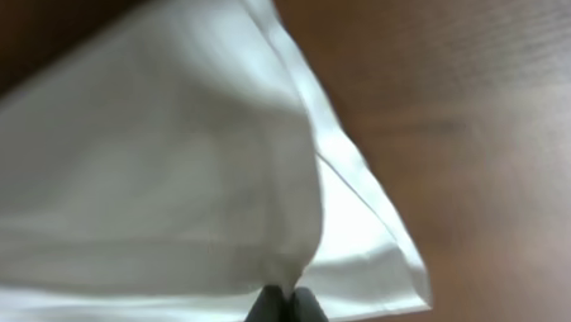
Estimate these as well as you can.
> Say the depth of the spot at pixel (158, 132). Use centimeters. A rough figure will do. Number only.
17
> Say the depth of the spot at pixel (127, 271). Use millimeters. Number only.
240
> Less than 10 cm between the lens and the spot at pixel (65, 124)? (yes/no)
no
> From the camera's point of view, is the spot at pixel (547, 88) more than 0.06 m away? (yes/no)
yes
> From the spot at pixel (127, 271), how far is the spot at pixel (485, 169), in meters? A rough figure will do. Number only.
0.20
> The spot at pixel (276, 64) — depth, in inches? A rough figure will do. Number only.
6
